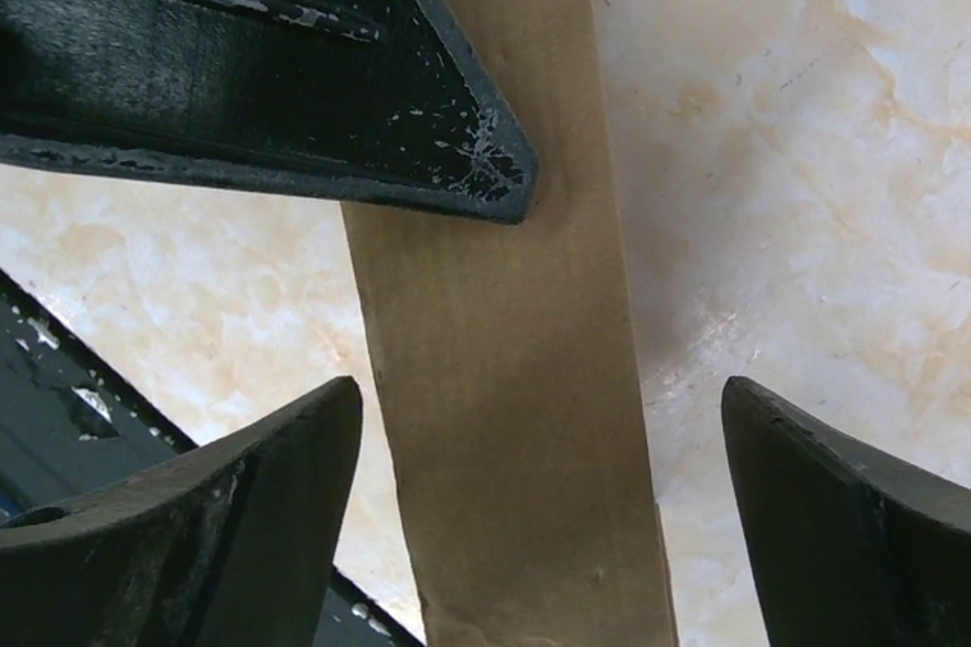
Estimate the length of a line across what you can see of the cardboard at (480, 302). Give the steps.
Actual size ≈ 4.9 cm
Edge pixels: (366, 318), (624, 284)
Apparent size = √((624 - 366)² + (318 - 284)²) = 260 px
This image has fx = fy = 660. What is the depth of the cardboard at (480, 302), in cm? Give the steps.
Depth = focal length × actual size / apparent size = 660 × 4.9 / 260 = 12.4 cm
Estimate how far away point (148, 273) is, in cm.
22.8
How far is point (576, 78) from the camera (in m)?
0.12
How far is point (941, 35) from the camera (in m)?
0.20
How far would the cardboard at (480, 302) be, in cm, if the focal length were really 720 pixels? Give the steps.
Depth = focal length × actual size / apparent size = 720 × 4.9 / 260 = 13.6 cm
